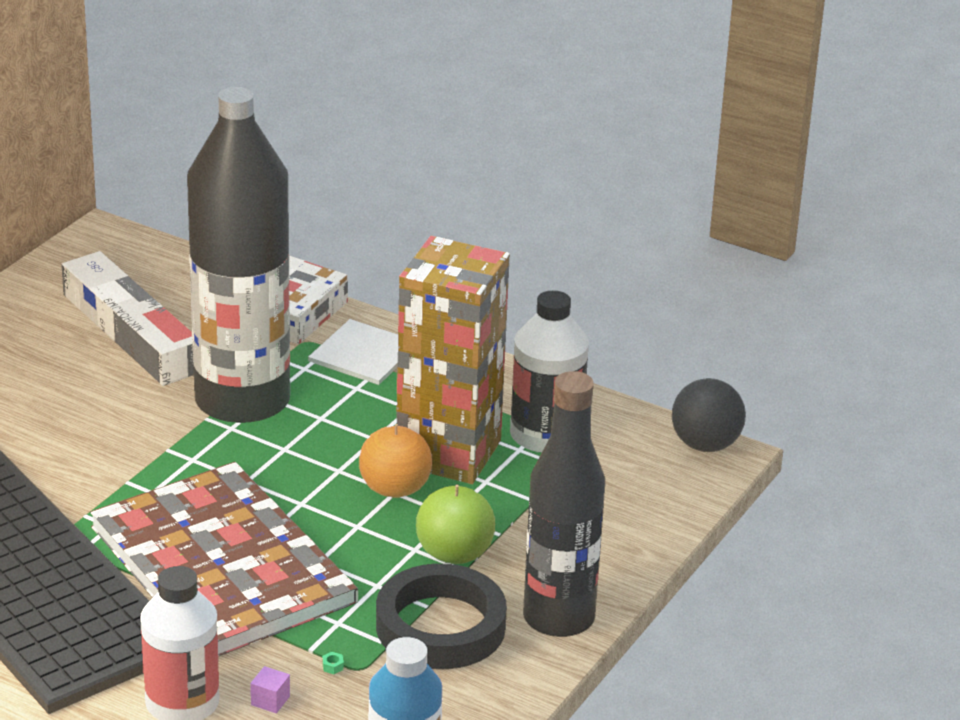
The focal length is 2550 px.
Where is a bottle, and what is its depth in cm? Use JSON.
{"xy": [239, 268], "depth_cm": 222.4}
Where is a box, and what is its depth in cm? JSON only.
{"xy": [453, 353], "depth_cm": 218.0}
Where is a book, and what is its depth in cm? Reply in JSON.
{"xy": [227, 553], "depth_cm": 212.8}
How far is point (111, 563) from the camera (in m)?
2.12
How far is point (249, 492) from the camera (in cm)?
220.0
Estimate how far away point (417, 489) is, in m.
2.22
